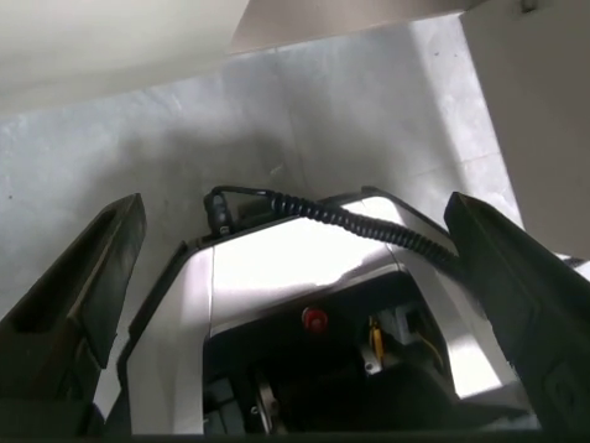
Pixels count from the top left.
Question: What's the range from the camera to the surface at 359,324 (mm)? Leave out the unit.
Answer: 493

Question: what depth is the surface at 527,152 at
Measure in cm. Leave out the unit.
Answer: 58.5

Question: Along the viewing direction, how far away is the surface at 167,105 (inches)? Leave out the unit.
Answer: 22.5

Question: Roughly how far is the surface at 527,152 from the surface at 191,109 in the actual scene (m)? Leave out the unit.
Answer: 0.486

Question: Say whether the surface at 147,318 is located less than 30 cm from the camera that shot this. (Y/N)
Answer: N.

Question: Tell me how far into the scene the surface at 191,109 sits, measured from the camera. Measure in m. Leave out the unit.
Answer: 0.583

